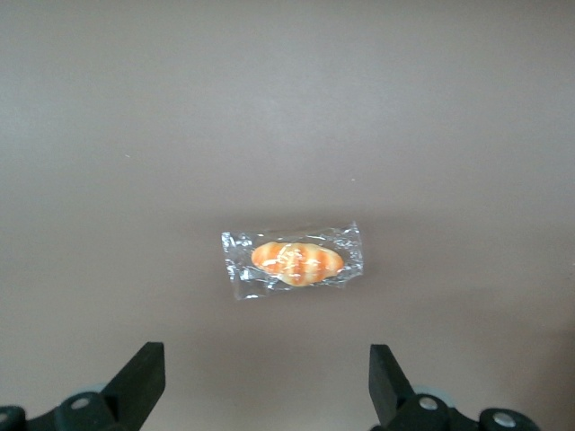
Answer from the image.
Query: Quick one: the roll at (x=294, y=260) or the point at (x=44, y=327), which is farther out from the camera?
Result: The point at (x=44, y=327) is the farther one.
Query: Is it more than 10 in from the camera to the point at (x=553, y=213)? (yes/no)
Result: yes
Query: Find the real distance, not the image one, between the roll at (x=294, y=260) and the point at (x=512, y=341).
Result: 14.3 in
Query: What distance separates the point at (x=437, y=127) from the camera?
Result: 18.9 in from the camera.
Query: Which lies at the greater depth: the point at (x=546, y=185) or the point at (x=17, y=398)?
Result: It's the point at (x=17, y=398).
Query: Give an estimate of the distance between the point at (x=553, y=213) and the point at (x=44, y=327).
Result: approx 31.4 in
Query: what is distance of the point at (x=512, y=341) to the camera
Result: Around 20.9 in.
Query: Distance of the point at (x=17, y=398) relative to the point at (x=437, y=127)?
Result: roughly 31.2 in
